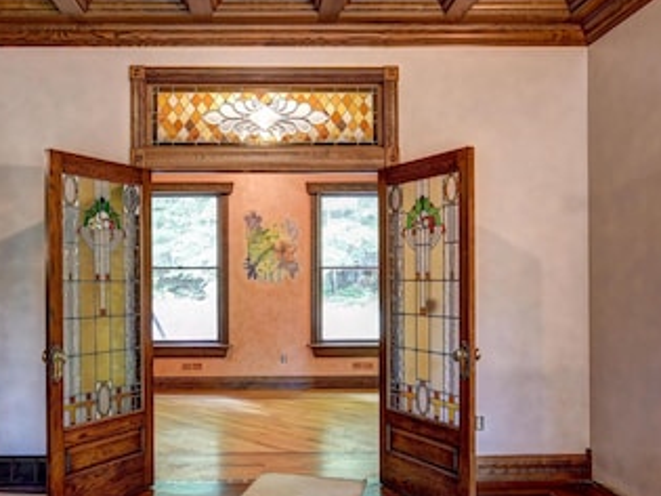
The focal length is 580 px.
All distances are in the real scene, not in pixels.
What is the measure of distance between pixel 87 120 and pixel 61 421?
2.08m

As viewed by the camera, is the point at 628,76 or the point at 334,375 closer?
the point at 628,76

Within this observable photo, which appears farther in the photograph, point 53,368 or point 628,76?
point 628,76

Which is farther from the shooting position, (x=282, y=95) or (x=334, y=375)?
(x=334, y=375)

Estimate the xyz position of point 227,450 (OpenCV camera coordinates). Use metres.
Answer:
(-0.88, 1.73, 4.79)

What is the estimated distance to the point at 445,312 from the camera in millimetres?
3816

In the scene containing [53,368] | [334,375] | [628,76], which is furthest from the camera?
[334,375]

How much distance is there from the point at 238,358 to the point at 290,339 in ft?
2.51

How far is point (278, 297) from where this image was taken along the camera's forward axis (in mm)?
7988

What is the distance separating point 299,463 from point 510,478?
62.5 inches

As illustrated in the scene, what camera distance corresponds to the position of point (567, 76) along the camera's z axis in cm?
435

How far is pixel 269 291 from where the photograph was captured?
798 cm

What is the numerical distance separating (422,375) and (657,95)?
2.17 metres

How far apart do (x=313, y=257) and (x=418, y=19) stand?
13.9 feet

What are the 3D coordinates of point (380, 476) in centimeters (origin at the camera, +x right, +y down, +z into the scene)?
(35, 162, 401)

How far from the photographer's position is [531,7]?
4.21 meters

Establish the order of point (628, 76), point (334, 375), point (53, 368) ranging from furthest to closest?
1. point (334, 375)
2. point (628, 76)
3. point (53, 368)

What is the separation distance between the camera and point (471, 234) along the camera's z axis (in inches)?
138

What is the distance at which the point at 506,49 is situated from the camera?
435 cm

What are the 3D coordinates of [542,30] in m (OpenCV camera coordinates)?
(1.47, -1.49, 4.31)

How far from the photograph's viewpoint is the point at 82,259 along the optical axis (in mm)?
3696

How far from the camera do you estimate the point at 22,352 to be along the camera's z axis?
13.0ft

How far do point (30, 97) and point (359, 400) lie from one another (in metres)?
4.83
